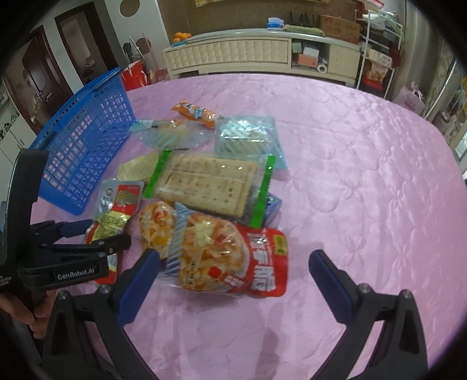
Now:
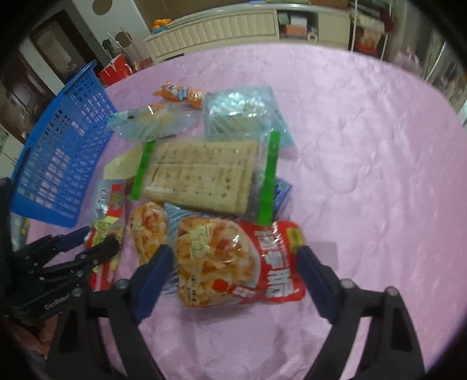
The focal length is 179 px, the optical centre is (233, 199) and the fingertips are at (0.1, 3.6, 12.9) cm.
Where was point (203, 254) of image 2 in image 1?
[204, 244]
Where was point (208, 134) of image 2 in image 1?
[217, 151]
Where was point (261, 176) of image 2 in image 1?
[257, 190]
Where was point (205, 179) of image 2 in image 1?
[211, 187]
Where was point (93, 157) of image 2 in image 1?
[108, 155]
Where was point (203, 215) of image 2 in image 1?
[207, 214]
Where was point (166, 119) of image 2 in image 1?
[183, 133]
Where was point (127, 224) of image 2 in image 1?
[135, 219]
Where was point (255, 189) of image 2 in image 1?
[251, 199]
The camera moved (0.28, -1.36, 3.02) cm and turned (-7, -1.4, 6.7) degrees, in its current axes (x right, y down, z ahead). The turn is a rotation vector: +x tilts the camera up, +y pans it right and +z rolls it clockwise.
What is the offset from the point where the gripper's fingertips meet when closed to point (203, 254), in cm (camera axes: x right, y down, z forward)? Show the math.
Match in image 1: (204, 244)
Lens distortion: small
Corrected for the turn = (204, 244) rotated by (7, 1.4, -6.7) degrees = (213, 224)
Shift in y = 224 - 254 = -30 px
Pixels from centre = 224 - 199 = 25 px
Depth = (focal length * move down - pixels from centre * move ahead) / shift = (179 * (-1.36) - 25 * 3.02) / (-30) = (-243.44 - 75.5) / (-30) = -318.94 / (-30) = 10.6 cm
Right of the camera ≈ -1.9 cm
Down from the camera ≈ 3.4 cm
Offset = (right, down, depth) - fingertips = (-1.9, 3.4, 10.6) - (0.1, 3.6, 12.9) = (-2.0, -0.2, -2.3) cm
Between the fingers? yes
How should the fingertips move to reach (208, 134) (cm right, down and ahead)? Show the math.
Match in image 1: (217, 151)
Lens distortion: small
Corrected for the turn = (217, 151) rotated by (7, 1.4, -6.7) degrees = (214, 129)
Shift in x = 214 - 208 = 6 px, too small to triangulate
Depth by eye ≈ 14.6 cm
Right of the camera ≈ -2.2 cm
Down from the camera ≈ -5.6 cm
Offset = (right, down, depth) - fingertips = (-2.2, -5.6, 14.6) - (0.1, 3.6, 12.9) = (-2.3, -9.2, 1.7) cm
Between the fingers? no
